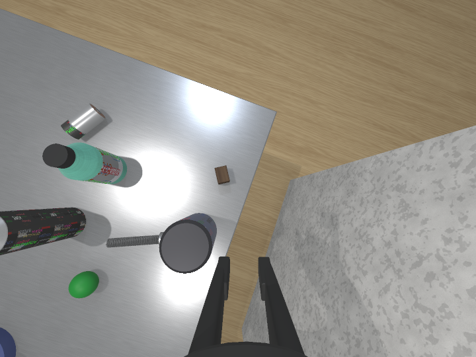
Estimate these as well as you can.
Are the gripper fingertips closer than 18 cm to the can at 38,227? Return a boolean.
false
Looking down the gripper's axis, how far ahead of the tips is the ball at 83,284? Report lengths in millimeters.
115 mm
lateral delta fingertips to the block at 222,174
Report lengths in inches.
1.4 in to the left
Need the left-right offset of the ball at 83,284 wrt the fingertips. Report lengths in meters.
0.252 m to the left
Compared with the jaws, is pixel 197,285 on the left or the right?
left
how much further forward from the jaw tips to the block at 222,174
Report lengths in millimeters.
197 mm
